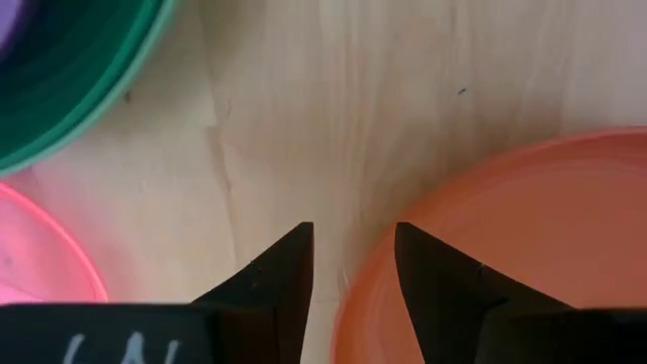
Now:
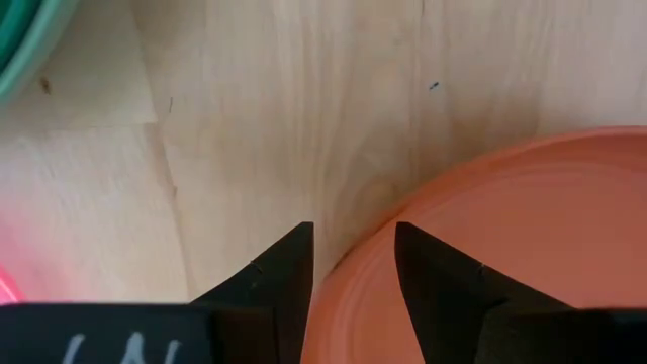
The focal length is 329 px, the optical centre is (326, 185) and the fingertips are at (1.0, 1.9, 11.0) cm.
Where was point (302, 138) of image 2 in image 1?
[342, 137]
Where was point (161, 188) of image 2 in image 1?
[218, 184]
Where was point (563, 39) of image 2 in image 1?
[583, 47]
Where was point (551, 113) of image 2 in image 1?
[570, 115]
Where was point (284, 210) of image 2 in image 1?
[324, 203]
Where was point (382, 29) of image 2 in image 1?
[416, 41]
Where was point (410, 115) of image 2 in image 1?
[440, 116]
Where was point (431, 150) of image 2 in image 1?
[459, 147]
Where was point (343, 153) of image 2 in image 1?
[378, 151]
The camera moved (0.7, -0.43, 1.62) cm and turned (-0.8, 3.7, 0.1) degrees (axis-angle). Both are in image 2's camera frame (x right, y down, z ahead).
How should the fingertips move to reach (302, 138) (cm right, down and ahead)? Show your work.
Match in image 1: (342, 137)
Lens distortion: small
Without the rotation = (342, 137) rotated by (0.8, -3.7, -0.1) degrees = (321, 132)
Parallax in x = 321 - 302 = 19 px
Pixels from centre = 321 - 326 = -5 px
Depth = (focal length * move right - pixels from centre * move ahead) / parallax = (329 * 0.7 - (-5) * 1.62) / 19 = (230.3 - (-8.1)) / 19 = 238.4 / 19 = 12.5 cm
Right of the camera = (x - centre x) * depth / focal length = (302 - 326) * 12.5 / 329 = -0.9 cm
Down from the camera = (y - centre y) * depth / focal length = (138 - 185) * 12.5 / 329 = -1.8 cm
Offset = (right, down, depth) - fingertips = (-0.9, -1.8, 12.5) - (1.0, 1.9, 11.0) = (-1.9, -3.7, 1.5) cm
Would closing now pinch that exact spot? no
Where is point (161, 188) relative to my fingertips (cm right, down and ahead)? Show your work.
Match in image 1: (218, 184)
Lens distortion: small
Without the rotation = (218, 184) rotated by (0.8, -3.7, -0.1) degrees = (194, 180)
Parallax in x = 194 - 161 = 33 px
Pixels from centre = 194 - 326 = -132 px
Depth = (focal length * move right - pixels from centre * move ahead) / parallax = (329 * 0.7 - (-132) * 1.62) / 33 = (230.3 - (-213.84)) / 33 = 444.14 / 33 = 13.5 cm
Right of the camera = (x - centre x) * depth / focal length = (161 - 326) * 13.5 / 329 = -6.8 cm
Down from the camera = (y - centre y) * depth / focal length = (188 - 185) * 13.5 / 329 = 0.1 cm
Offset = (right, down, depth) - fingertips = (-6.8, 0.1, 13.5) - (1.0, 1.9, 11.0) = (-7.8, -1.8, 2.5) cm
Would closing now pinch that exact spot? no
